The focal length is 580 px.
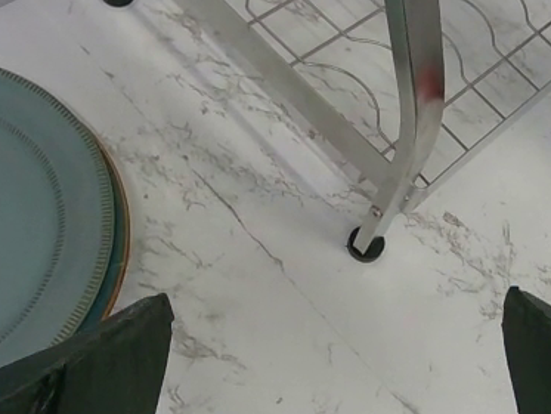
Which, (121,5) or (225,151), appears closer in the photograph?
(225,151)

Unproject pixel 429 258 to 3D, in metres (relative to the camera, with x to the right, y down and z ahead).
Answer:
(0.101, 0.033, 0.372)

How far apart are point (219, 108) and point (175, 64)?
0.05 m

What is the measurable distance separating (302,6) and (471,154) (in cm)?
18.2

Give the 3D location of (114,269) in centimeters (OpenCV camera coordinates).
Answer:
(-8.6, 3.4, 32.3)

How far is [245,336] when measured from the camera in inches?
13.53

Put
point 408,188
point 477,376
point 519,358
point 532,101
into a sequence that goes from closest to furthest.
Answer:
point 519,358
point 408,188
point 477,376
point 532,101

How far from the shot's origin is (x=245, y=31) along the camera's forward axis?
1.181 ft

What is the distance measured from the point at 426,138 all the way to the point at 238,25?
0.16 metres

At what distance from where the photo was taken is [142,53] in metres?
0.42

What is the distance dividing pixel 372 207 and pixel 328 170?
0.08m

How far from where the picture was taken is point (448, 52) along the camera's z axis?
17.57 inches

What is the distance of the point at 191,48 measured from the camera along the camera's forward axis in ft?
1.41

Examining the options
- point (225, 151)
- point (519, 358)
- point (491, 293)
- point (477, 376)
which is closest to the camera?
point (519, 358)

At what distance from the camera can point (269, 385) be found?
332 millimetres

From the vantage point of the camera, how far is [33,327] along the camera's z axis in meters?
0.31

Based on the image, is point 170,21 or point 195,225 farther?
point 170,21

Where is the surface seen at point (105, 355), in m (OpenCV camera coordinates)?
(-0.032, 0.028, 0.112)

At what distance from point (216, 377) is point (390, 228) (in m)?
0.14

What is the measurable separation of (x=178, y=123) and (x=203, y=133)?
1.8cm

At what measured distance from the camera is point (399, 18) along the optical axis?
0.678 feet

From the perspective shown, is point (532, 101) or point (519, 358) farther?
point (532, 101)

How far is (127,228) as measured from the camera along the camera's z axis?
1.103ft
